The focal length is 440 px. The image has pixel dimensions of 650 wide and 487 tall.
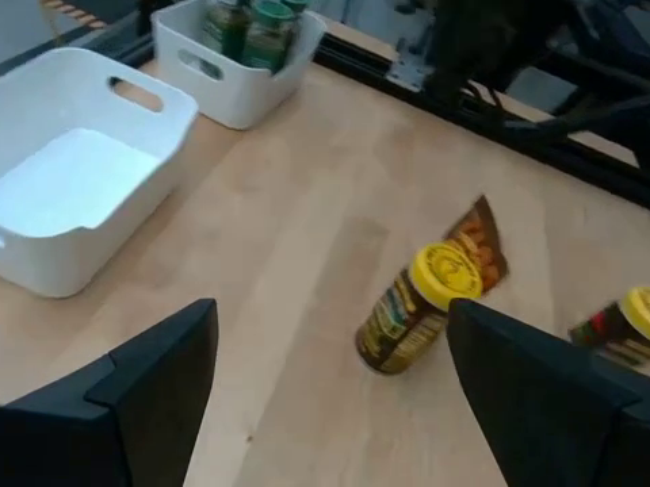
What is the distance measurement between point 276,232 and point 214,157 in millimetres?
115

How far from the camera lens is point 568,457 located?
0.226 ft

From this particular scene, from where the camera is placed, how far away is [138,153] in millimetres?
419

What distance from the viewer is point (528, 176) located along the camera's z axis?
0.635 meters

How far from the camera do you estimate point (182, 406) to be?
0.079 metres

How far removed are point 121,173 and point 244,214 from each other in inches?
4.76

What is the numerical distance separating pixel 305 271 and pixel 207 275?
0.088 m

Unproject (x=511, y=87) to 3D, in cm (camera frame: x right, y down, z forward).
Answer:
(36.4, -30.8, 89.4)

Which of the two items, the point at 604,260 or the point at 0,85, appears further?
the point at 604,260

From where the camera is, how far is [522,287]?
0.474 meters

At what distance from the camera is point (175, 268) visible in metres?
0.354

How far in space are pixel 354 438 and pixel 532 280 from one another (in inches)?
11.26

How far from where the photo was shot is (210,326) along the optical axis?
96mm

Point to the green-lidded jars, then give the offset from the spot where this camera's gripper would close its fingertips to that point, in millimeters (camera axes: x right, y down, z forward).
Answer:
(257,31), offset (-75, -252, 365)

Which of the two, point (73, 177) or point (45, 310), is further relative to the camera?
point (73, 177)

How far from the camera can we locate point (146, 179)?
33.4 cm

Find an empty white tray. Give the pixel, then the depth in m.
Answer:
(56,176), 0.369 m

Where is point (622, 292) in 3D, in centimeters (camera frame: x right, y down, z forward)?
(33.7, 5.6, 52.4)

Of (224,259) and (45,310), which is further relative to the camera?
(224,259)
